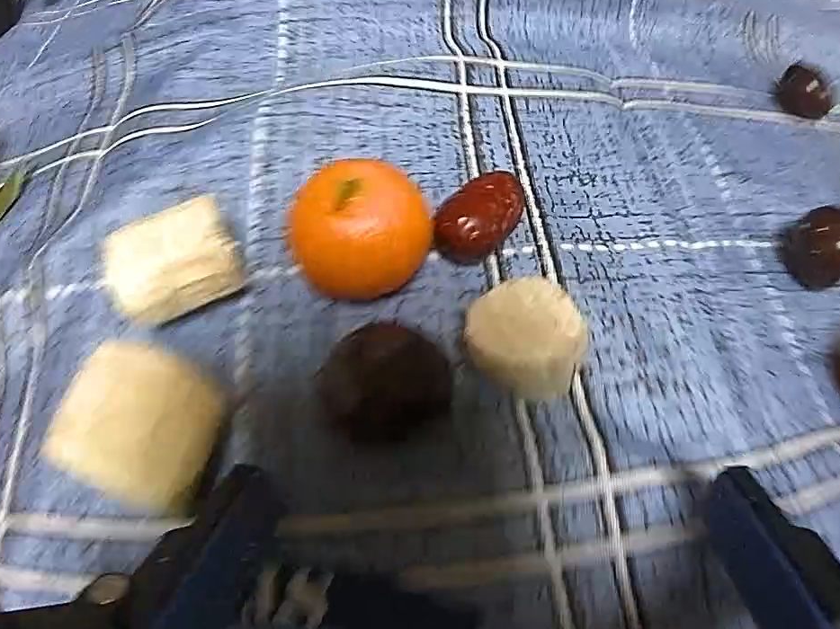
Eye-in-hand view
> Answer false or true: the dark round fruit located at 387,379 is to the right of the pale cut chunk.
false
> Listing the pale cut chunk and the dark round fruit located at 387,379 by position from left to right, someone accidentally reversed the order. Which ended up last, the dark round fruit located at 387,379 or the pale cut chunk?
the dark round fruit
> With a dark bar growing down from the image's top, would the pale cut chunk stay uncovered longer than the red date?
yes
